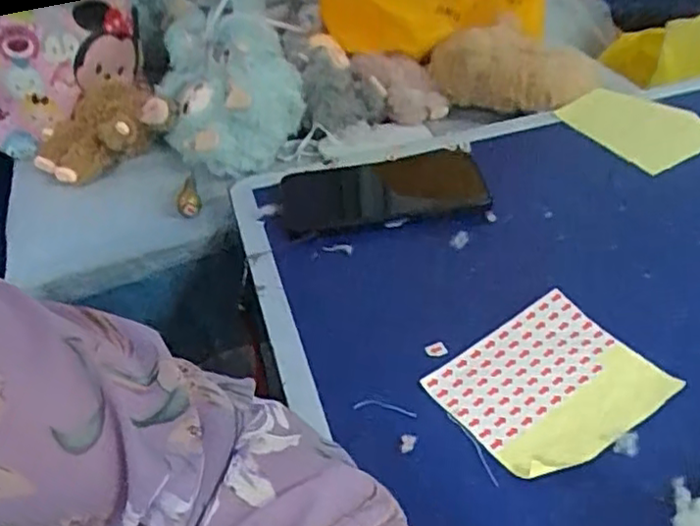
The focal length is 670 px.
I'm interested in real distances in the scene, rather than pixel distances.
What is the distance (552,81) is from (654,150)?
13.4 cm

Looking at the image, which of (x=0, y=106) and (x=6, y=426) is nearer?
(x=6, y=426)

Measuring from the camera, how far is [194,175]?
2.060 ft

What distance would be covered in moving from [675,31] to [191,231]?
766 mm

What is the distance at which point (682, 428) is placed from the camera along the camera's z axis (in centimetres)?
38.6

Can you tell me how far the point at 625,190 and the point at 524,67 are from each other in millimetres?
216

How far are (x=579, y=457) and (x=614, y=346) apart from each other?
0.295 ft

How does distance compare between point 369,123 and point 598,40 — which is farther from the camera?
point 598,40

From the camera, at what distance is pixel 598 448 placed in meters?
0.367

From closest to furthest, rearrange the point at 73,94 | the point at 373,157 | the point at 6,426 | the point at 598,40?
the point at 6,426, the point at 373,157, the point at 73,94, the point at 598,40

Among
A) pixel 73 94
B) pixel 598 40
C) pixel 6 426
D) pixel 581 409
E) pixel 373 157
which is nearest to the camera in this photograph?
pixel 6 426

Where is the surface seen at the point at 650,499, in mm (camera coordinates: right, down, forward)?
(153, 120, 340)

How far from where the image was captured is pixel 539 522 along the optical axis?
33.6cm

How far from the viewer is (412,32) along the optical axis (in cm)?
61.7

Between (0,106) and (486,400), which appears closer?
(486,400)

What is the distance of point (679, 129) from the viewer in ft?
2.090

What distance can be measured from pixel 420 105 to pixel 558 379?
33.3 centimetres

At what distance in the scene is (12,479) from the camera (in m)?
0.241

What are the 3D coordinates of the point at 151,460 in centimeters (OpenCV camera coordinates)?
(-8.2, 8.2, 27.7)

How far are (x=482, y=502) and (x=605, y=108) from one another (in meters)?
0.411

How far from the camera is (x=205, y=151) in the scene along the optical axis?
60.6cm

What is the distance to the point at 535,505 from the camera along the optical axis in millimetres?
344

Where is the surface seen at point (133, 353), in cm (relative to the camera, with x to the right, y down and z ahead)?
(-10.0, 4.2, 31.0)
